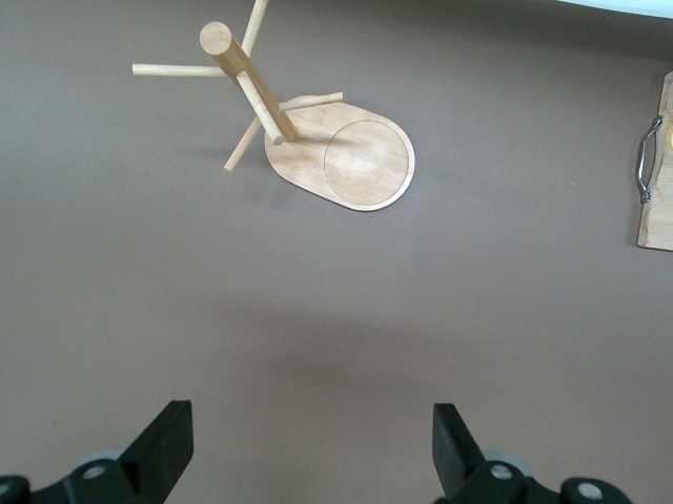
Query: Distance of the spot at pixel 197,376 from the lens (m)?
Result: 0.616
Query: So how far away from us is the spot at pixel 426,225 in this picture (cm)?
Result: 58.4
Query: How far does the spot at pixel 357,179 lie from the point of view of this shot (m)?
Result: 0.579
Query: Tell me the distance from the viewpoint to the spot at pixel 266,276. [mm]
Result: 602
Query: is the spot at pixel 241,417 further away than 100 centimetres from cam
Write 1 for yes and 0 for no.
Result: 0
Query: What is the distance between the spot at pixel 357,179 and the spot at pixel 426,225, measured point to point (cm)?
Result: 11.9
